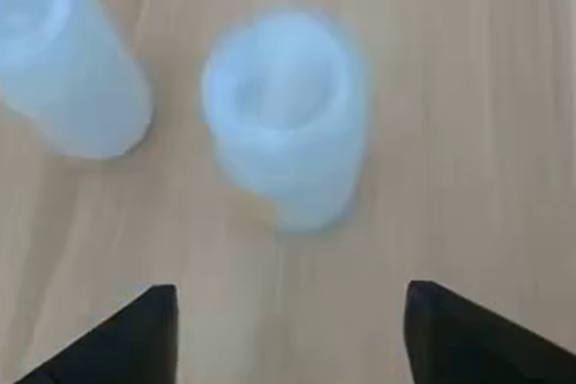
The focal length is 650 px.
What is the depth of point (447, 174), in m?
0.17
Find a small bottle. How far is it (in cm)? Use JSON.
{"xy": [22, 24], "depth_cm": 13.3}
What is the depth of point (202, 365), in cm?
16.9
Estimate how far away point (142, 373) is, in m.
0.08
